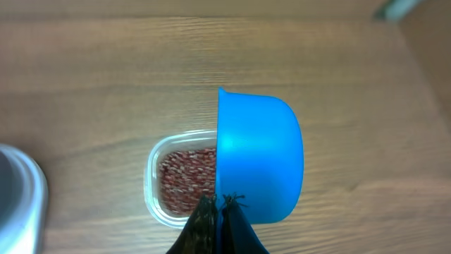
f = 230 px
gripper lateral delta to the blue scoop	16 mm to the right
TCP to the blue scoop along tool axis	20 mm
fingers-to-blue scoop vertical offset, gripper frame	19 mm up
